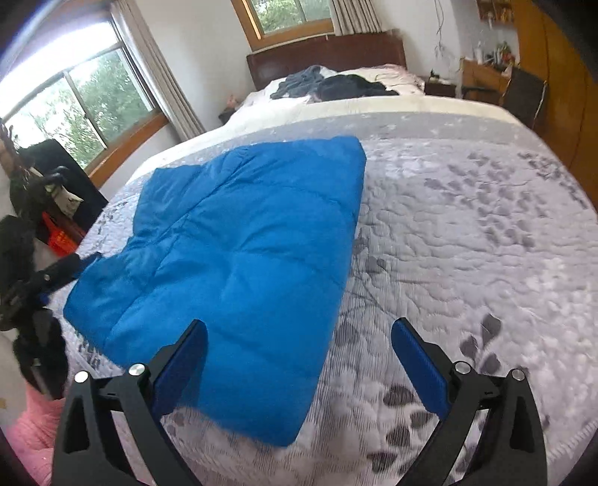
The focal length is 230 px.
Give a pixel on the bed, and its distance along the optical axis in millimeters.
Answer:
(467, 224), 210 millimeters

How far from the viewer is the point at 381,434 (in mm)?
130

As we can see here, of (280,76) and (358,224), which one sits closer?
(358,224)

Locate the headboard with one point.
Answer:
[325, 52]

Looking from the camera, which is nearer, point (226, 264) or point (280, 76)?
point (226, 264)

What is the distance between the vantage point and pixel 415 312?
18.1 centimetres

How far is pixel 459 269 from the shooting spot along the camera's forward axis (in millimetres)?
187

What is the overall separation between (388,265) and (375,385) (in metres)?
0.12

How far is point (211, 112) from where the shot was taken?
2.22m

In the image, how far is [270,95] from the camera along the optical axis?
1.91m

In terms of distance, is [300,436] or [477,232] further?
[477,232]

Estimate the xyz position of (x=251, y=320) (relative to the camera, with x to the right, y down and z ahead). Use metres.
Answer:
(-0.027, 0.038, 0.128)

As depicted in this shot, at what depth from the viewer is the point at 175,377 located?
0.07m

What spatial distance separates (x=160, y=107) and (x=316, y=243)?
230.6cm

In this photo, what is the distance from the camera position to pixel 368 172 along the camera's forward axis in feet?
1.01

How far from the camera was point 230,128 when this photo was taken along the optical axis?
2.113 ft

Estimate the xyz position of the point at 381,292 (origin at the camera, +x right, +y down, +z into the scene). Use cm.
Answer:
(7.7, 3.5, 20.2)

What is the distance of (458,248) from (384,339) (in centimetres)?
12.5

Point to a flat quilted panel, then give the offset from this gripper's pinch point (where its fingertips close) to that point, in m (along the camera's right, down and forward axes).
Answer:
[243,262], offset (-0.038, -0.032, 0.023)

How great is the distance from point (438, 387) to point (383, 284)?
0.495 ft
